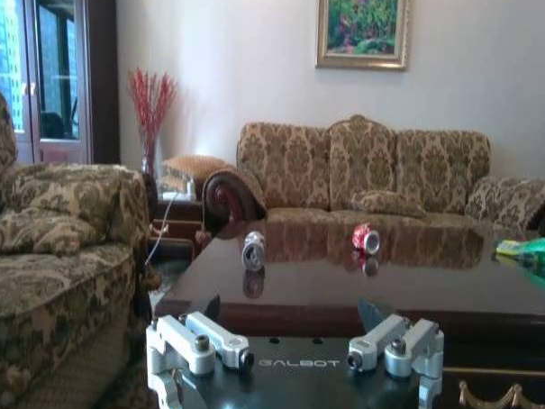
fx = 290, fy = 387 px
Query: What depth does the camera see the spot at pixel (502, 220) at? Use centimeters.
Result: 191 cm
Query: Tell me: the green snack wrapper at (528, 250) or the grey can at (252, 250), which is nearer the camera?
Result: the grey can
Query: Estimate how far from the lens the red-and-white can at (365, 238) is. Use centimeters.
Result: 89 cm
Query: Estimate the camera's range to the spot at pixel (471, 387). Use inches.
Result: 24 in
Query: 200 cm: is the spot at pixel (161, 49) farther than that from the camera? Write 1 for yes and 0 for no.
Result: 1
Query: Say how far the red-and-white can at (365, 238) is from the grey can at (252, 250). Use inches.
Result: 14 in
